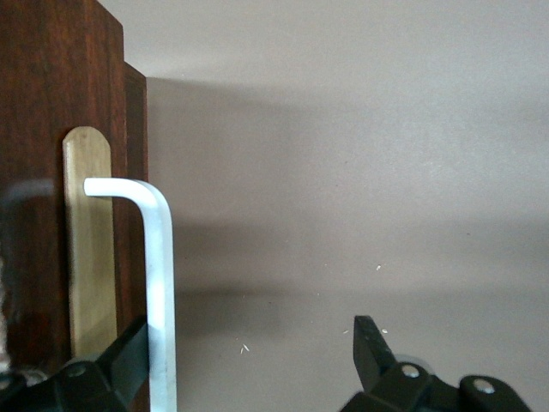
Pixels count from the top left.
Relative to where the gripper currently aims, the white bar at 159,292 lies 1.5 in to the left and 1.2 in up.
